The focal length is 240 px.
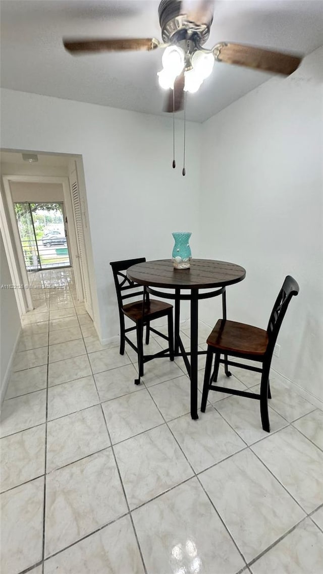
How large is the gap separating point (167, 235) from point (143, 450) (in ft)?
7.03

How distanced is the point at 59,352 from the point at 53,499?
158 centimetres

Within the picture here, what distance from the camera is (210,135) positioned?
261cm

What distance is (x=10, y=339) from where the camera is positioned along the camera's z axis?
2.57 meters

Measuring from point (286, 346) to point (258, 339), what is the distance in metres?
0.57

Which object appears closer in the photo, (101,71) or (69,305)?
(101,71)

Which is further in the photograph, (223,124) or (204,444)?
(223,124)

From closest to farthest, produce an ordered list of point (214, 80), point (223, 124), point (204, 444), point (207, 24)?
point (207, 24)
point (204, 444)
point (214, 80)
point (223, 124)

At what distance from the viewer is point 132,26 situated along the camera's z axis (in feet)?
4.23

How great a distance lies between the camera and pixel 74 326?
10.9 feet

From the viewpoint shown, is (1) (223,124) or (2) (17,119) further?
(1) (223,124)

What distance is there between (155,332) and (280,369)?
1.17 m

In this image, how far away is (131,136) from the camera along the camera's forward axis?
95.2 inches

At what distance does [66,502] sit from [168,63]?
2.22m

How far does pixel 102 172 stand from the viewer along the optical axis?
2.36m

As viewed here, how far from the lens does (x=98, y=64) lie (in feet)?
5.21

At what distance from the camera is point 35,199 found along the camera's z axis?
6430 mm

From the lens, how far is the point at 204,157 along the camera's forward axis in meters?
2.76

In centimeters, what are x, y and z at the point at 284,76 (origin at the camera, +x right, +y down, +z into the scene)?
(70, -119, 134)

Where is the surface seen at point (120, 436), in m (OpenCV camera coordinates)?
(-0.28, 1.01, 1.60)

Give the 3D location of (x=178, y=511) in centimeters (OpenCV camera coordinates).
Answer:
(8, 113, 118)

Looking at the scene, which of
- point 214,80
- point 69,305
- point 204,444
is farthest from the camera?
point 69,305

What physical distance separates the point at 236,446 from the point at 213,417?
248 millimetres
